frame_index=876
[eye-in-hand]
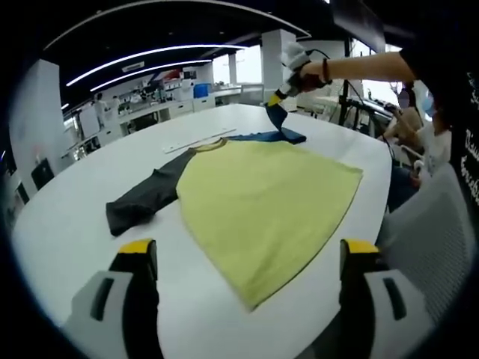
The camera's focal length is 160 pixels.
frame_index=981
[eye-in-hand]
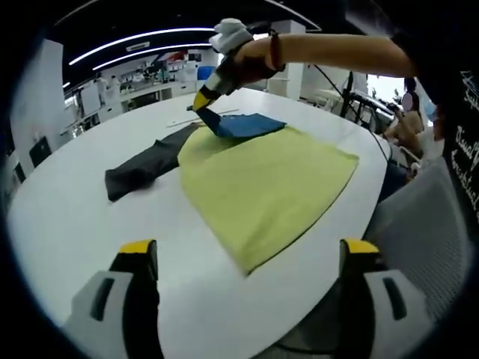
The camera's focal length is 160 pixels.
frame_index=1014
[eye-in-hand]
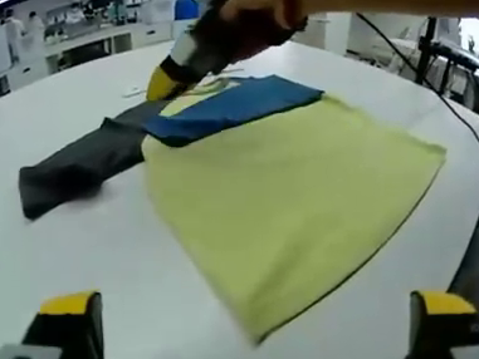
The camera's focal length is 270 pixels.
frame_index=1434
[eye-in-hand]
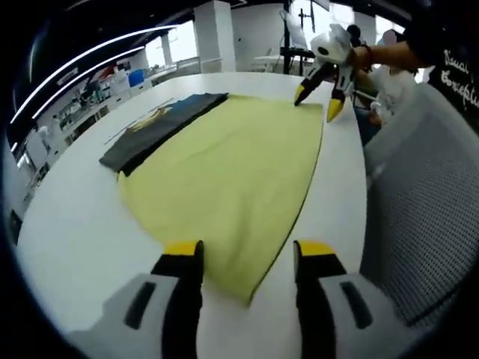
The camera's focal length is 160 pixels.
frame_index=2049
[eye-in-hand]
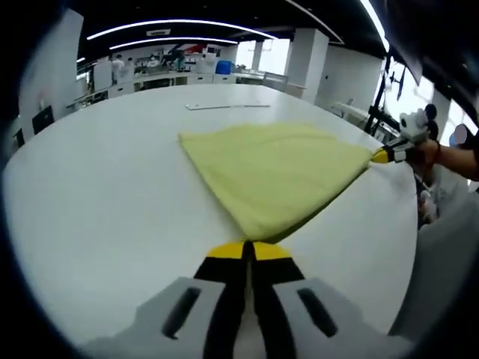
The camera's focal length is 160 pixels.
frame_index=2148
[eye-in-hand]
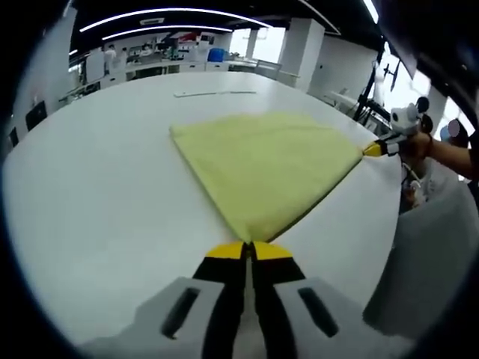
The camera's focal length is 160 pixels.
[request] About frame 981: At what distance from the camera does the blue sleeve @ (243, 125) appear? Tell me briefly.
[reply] The depth at the blue sleeve @ (243, 125) is 44.9cm.
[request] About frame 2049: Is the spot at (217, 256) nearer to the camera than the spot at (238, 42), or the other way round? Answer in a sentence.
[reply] Comparing the spot at (238, 42) with the spot at (217, 256), the nearer to the camera is the spot at (217, 256).
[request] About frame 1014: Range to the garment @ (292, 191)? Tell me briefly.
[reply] The camera is separated from the garment @ (292, 191) by 25.9cm.
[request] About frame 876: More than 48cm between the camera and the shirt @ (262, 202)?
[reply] no
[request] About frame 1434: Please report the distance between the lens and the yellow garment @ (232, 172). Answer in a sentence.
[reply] Seen from the camera, the yellow garment @ (232, 172) lies at a depth of 19.1cm.
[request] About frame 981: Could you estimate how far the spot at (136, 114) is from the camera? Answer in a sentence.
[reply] The distance between the lens and the spot at (136, 114) is 68.1cm.
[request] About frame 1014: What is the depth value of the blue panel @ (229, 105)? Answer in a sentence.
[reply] Seen from the camera, the blue panel @ (229, 105) lies at a depth of 41.3cm.
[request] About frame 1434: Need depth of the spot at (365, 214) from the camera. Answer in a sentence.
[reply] The range from the camera to the spot at (365, 214) is 13.4cm.
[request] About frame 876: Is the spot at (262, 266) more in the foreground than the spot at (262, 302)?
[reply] no
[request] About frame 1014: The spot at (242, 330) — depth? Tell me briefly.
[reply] The depth at the spot at (242, 330) is 15.4cm.
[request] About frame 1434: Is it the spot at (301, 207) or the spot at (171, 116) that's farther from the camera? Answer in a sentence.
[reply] Of the spot at (301, 207) and the spot at (171, 116), the one sitting further away is the spot at (171, 116).
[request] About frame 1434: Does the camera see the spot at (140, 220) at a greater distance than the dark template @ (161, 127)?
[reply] no
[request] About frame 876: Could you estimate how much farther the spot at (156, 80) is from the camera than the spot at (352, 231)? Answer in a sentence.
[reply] The depth offset of the spot at (156, 80) relative to the spot at (352, 231) is 451.3cm.
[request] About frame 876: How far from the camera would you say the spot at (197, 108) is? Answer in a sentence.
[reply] The camera sees the spot at (197, 108) at a depth of 228.6cm.
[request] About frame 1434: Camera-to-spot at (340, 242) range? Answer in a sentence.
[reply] Relative to the camera, the spot at (340, 242) sits at a depth of 12.0cm.
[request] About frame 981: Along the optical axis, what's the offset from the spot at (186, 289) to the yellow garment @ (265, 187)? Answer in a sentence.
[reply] Along the viewing axis, the yellow garment @ (265, 187) lies beyond the spot at (186, 289) by 12.7cm.
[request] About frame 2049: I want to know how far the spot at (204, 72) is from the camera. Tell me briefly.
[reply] The depth of the spot at (204, 72) is 204.3cm.
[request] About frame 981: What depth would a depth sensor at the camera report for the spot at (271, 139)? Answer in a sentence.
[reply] The z-distance from the camera to the spot at (271, 139) is 39.4cm.
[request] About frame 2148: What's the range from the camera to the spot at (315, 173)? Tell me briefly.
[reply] Measured from the camera, the spot at (315, 173) is 21.6cm away.
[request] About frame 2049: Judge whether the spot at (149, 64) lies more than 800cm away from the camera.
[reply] no
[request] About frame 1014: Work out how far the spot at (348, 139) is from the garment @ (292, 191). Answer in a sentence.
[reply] The direct distance between the spot at (348, 139) and the garment @ (292, 191) works out to 14.4cm.
